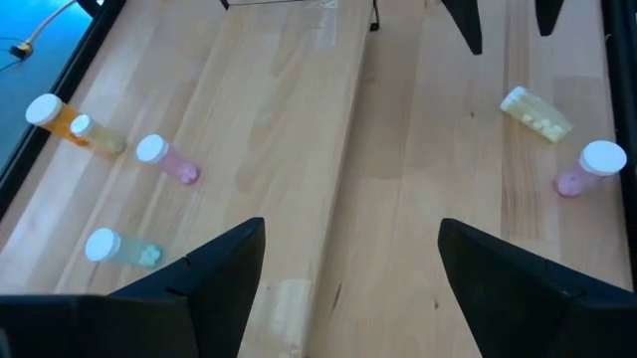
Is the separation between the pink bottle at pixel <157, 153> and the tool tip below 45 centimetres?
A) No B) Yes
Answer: B
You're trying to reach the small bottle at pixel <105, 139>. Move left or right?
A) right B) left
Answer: B
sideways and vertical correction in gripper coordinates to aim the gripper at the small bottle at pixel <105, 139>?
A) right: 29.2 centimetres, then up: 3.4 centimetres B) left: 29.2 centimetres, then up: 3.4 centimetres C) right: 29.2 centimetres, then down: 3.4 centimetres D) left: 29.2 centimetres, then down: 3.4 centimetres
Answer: D
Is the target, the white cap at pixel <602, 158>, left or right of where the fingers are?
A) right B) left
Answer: A
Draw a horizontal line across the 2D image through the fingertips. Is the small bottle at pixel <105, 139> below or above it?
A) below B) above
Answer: B
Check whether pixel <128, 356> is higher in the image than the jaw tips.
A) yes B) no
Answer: B
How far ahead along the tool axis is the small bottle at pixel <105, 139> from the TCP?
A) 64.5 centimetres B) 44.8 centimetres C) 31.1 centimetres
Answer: C
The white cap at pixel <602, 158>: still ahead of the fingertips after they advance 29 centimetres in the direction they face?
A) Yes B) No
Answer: B
